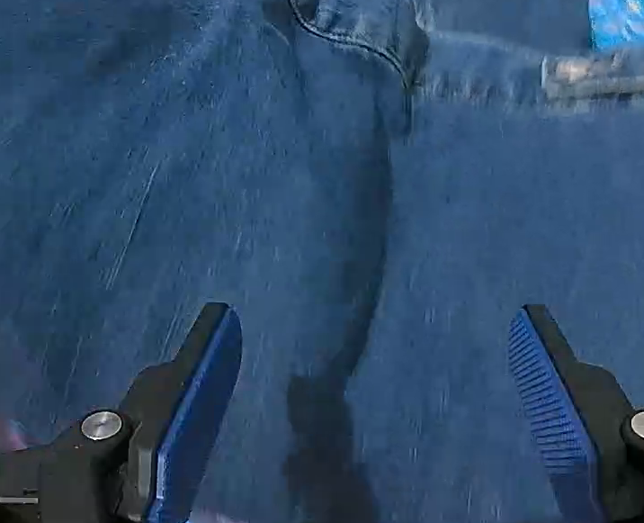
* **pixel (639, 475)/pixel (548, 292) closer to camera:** pixel (639, 475)
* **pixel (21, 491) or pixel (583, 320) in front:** pixel (21, 491)
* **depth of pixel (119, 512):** 0.068 m
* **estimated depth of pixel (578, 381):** 0.084 m
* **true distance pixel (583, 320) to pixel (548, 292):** 0.018 m
